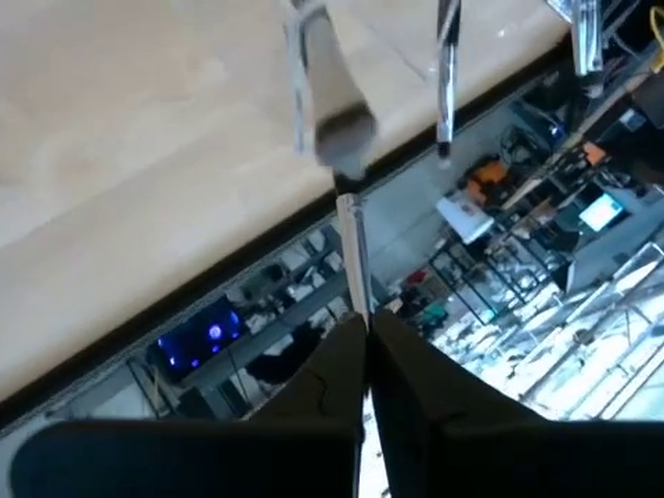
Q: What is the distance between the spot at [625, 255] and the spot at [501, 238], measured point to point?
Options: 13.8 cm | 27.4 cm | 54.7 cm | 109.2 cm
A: 109.2 cm
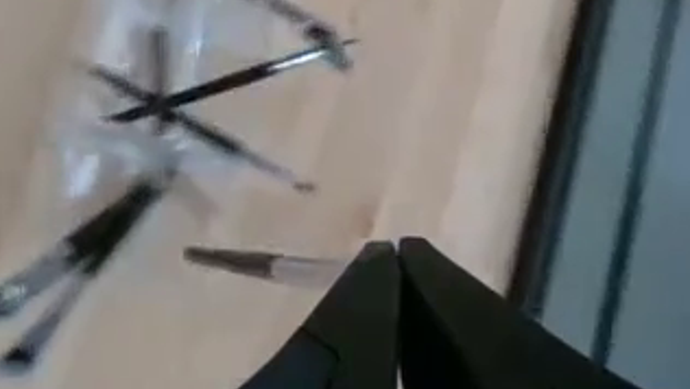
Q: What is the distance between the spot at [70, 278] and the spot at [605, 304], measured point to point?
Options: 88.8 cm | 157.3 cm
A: 157.3 cm
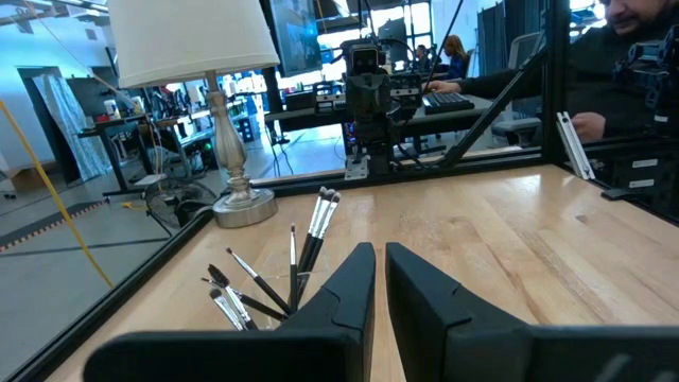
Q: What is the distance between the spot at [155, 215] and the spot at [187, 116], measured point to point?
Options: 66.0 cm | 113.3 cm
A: 113.3 cm
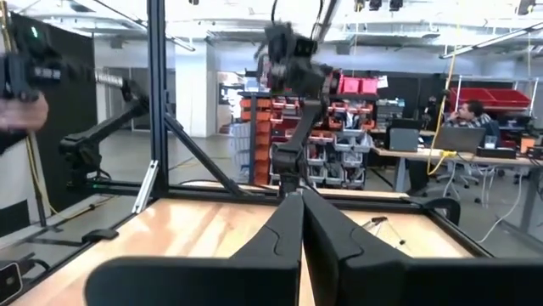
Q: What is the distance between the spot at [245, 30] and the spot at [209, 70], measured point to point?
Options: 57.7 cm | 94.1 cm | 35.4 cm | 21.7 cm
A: 94.1 cm
